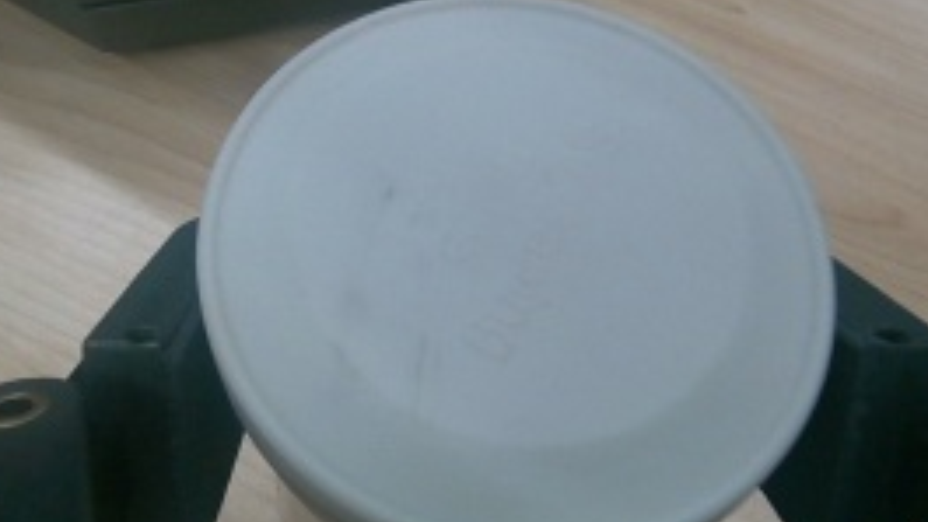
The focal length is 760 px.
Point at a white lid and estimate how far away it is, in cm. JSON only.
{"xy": [516, 268], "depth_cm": 6.6}
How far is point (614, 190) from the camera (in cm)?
7.0
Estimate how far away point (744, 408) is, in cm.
6.1
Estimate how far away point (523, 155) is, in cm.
7.2
